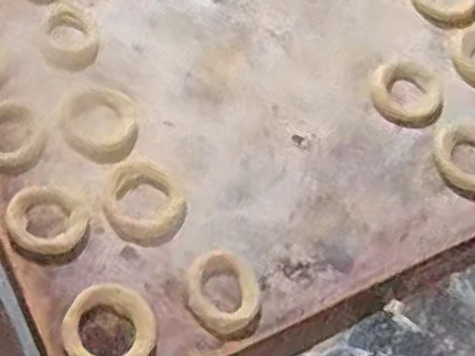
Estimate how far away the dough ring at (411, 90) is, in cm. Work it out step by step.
Edges: (370, 96), (442, 96)
True size ≈ 6.5 cm
Size in the image = 442 - 370 = 72 px
Focal length ≈ 650 px
Distance = focal length * true size / size in the image = 650 * 6.5 / 72 = 58.7 cm
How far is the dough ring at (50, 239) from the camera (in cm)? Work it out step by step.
Edges: (3, 221), (90, 221)
True size ≈ 6.7 cm
Size in the image = 90 - 3 = 87 px
Distance = focal length * true size / size in the image = 650 * 6.7 / 87 = 50.1 cm
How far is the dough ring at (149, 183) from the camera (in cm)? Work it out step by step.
Edges: (145, 160), (145, 247)
True size ≈ 7.1 cm
Size in the image = 247 - 160 = 87 px
Distance = focal length * true size / size in the image = 650 * 7.1 / 87 = 53.0 cm
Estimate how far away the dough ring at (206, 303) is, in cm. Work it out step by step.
Edges: (223, 250), (223, 340)
True size ≈ 6.9 cm
Size in the image = 340 - 250 = 90 px
Distance = focal length * true size / size in the image = 650 * 6.9 / 90 = 49.8 cm
